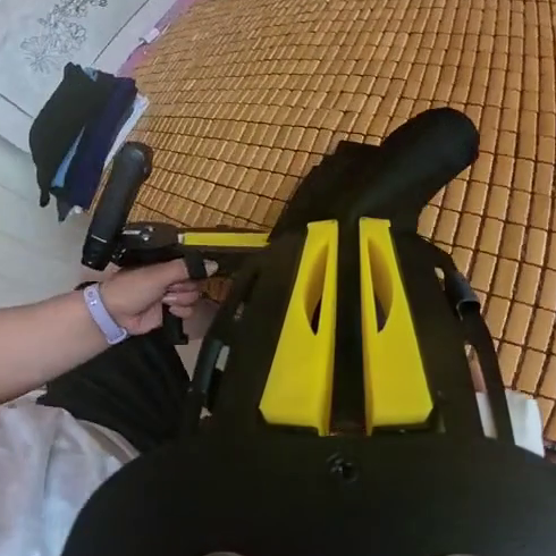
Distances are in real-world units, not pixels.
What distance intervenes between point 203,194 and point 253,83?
9.96 inches

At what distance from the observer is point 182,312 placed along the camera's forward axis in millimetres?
333

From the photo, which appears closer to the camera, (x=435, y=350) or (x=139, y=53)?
(x=435, y=350)

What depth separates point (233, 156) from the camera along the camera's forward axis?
0.520 m

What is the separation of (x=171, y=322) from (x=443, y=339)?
309mm

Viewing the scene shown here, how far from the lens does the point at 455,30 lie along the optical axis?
1.194 ft

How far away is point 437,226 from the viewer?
1.073 ft

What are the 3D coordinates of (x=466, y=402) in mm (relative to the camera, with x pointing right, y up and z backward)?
(38, -28, -58)

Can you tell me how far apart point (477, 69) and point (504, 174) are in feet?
0.624

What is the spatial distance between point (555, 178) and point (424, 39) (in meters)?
0.331

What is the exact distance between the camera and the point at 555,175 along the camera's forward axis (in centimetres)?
26.1

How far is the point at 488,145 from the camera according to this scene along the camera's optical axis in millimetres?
308

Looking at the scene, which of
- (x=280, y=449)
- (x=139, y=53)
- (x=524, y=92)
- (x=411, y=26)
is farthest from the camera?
(x=139, y=53)

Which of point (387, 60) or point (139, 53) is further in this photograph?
point (139, 53)

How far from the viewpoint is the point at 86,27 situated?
854 mm

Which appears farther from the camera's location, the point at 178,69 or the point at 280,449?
the point at 178,69

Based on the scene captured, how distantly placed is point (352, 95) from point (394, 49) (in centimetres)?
12.5

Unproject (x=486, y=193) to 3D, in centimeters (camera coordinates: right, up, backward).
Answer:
(23.8, 9.1, -30.3)

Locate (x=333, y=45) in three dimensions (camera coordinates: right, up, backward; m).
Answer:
(0.087, 0.430, -0.485)

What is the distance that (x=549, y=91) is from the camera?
0.888 ft

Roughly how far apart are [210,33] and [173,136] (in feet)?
1.320

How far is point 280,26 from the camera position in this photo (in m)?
0.587

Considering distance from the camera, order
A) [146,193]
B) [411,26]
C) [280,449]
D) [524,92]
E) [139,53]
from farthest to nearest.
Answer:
[139,53] > [146,193] > [411,26] > [524,92] > [280,449]
